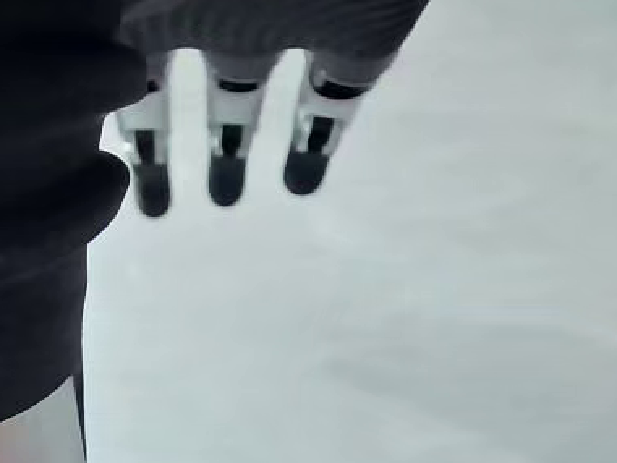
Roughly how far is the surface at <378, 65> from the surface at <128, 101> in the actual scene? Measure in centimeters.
roughly 5.8 cm

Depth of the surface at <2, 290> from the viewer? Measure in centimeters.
roughly 5.6 cm

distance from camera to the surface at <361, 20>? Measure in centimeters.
roughly 8.4 cm

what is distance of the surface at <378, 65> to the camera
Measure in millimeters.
roughly 102 mm

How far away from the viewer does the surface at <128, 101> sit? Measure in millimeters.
roughly 59 mm

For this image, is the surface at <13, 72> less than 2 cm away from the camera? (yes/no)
no

